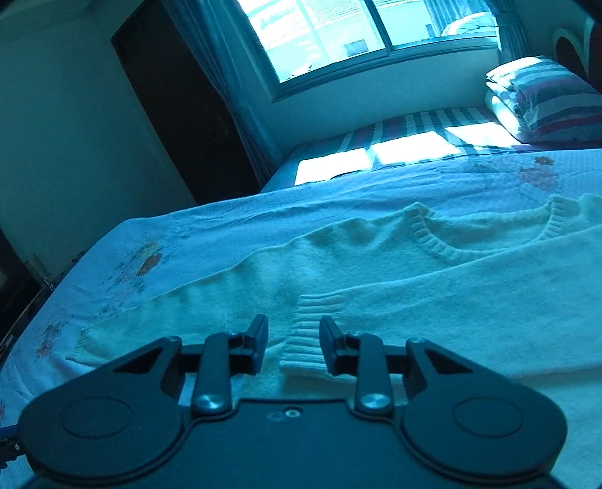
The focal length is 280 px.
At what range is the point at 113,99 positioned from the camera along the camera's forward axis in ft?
6.255

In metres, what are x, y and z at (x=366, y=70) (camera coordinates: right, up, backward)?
(0.444, 1.189, -1.457)

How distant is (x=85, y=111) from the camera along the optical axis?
5.610 feet

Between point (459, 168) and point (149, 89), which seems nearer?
point (459, 168)

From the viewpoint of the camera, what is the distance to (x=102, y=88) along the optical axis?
5.882ft

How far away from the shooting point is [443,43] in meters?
1.151

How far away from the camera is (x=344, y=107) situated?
1673 mm

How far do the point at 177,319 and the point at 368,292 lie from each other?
8.89 inches

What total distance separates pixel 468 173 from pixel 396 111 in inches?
62.30

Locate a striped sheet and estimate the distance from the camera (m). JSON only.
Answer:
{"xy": [414, 128], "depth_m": 1.347}

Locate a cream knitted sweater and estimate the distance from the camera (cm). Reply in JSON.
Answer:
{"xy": [376, 260], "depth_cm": 25.5}

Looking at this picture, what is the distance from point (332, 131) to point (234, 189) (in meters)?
1.013

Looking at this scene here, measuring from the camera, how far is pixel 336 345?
99 millimetres

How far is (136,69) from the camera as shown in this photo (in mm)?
1863

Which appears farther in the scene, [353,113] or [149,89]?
[149,89]

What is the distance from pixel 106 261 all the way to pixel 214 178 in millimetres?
1941

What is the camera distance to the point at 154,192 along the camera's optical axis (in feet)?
7.769

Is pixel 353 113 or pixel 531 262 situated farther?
pixel 353 113

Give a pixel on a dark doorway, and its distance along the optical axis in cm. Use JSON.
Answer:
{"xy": [181, 105], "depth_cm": 200.6}

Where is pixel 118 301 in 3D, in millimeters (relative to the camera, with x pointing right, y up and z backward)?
(-320, -77, -430)
